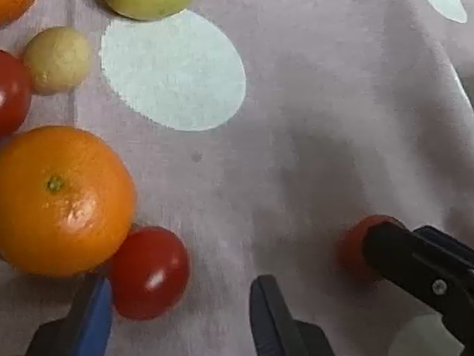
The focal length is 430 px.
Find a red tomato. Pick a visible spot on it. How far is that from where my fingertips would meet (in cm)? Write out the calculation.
Where the fingertips would meet: pixel (186, 292), depth ≈ 13.1 cm
Red tomato: pixel (149, 272), depth ≈ 11.7 cm
Forward = object depth − fingertip depth = 11.7 − 13.1 = -1.4 cm
Right of the fingertips ≈ -1.0 cm
Down from the fingertips ≈ -0.9 cm
Straight-line distance = √(forward² + right² + down²) = √((-1.4)² + (-1.0)² + (-0.9)²) = 1.9 cm
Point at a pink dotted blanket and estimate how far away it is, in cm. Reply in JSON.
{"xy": [326, 12], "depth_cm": 21.1}
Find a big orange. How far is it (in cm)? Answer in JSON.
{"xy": [57, 201], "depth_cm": 10.1}
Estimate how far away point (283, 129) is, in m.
0.174
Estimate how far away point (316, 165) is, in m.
0.170
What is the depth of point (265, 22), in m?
0.198
